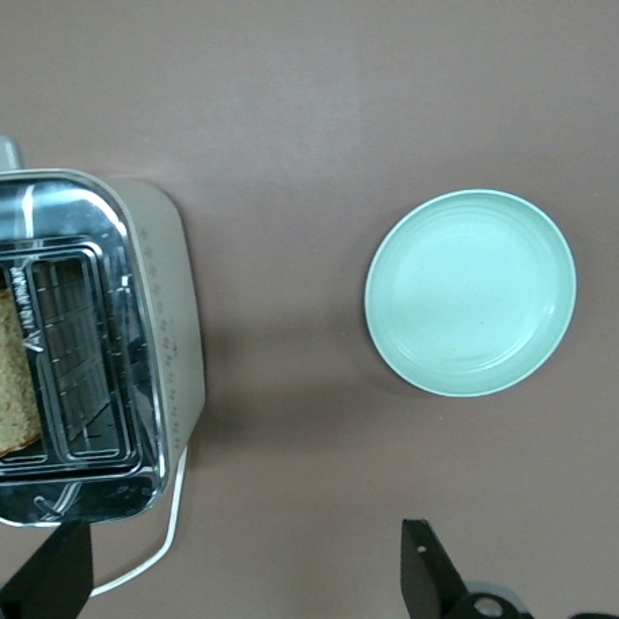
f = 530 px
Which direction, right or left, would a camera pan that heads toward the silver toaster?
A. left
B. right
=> A.
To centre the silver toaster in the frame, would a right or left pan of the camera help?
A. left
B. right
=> A.
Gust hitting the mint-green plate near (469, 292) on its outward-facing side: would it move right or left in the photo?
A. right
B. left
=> B.
